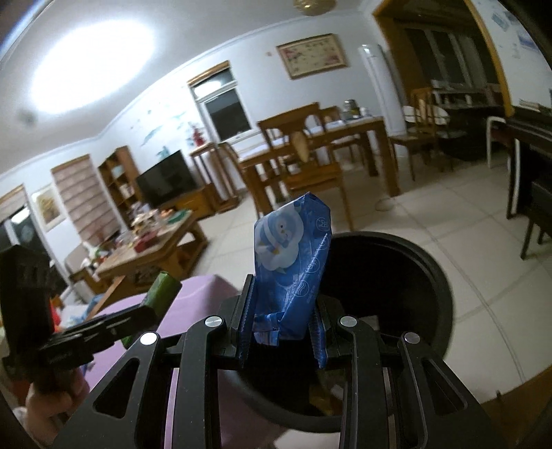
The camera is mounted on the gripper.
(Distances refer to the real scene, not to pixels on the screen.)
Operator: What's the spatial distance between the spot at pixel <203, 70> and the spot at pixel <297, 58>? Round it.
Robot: roughly 1.63 meters
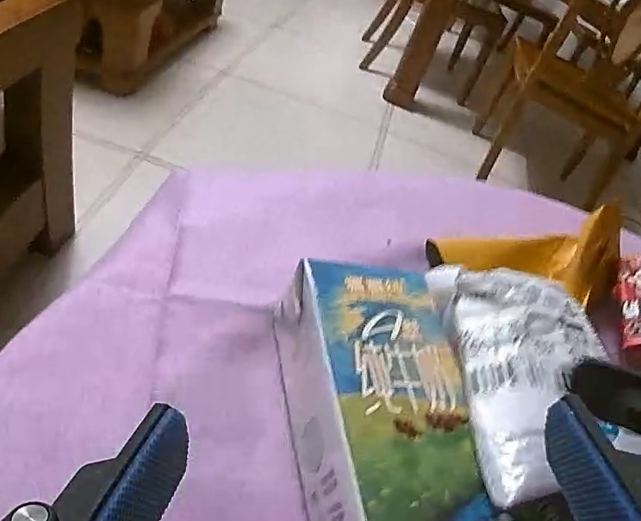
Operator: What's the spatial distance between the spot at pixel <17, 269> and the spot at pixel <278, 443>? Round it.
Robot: roughly 1.08 meters
